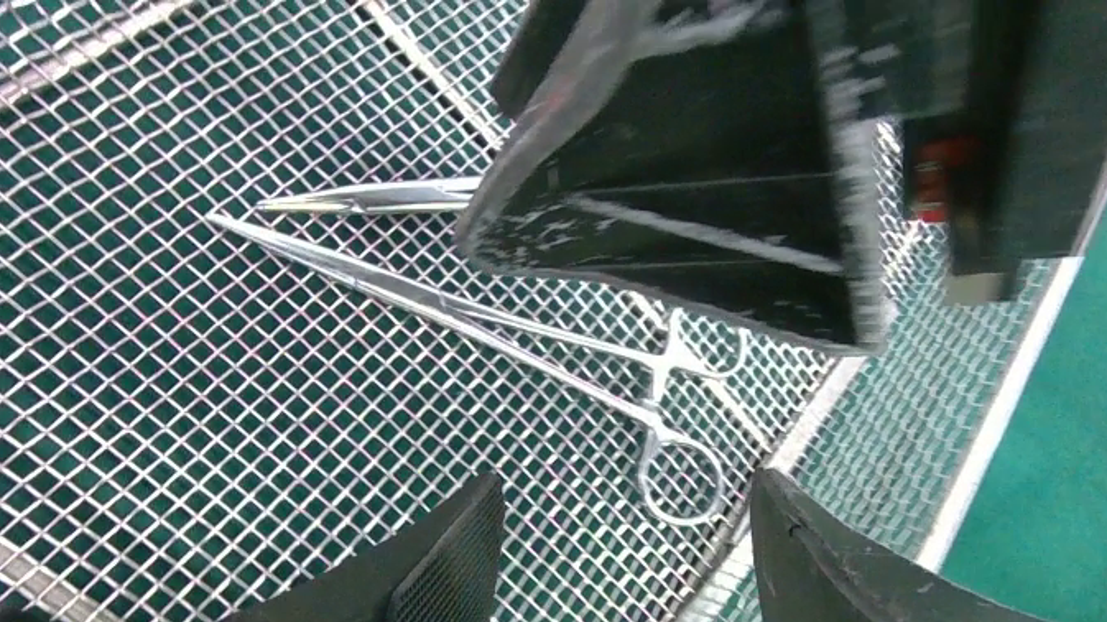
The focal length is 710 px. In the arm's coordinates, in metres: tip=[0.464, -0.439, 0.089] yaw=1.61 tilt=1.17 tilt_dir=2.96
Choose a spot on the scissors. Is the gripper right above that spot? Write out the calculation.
Scissors: pixel (398, 292)
Spot straight below the gripper: (528, 508)
Offset right in the picture ≈ -0.041 m
Offset up in the picture ≈ 0.056 m
Picture right, in the arm's axes = (cos(yaw), sin(yaw)) = (cos(1.61), sin(1.61)) = (-0.039, 0.999)
Picture up, in the arm's axes = (-sin(yaw), cos(yaw)) = (-0.999, -0.039)
Move = offset right × picture right + offset up × picture up = -0.041 × (-0.039, 0.999) + 0.056 × (-0.999, -0.039) = (-0.054, -0.043) m
Target = tip + move = (0.464, -0.439) + (-0.054, -0.043) = (0.410, -0.482) m
Length of the move = √((-0.054)² + (-0.043)²) = 0.069 m
Lined up (within 0.02 m)? 0.069 ≥ 0.02, so no
